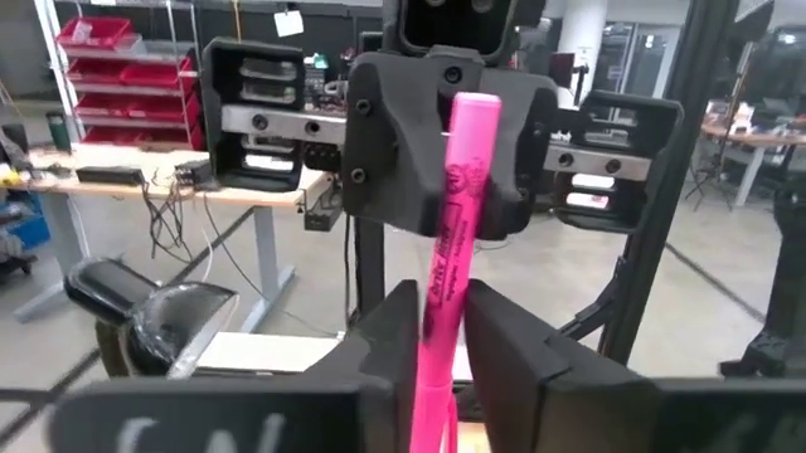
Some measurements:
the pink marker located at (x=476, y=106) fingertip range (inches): 2.0
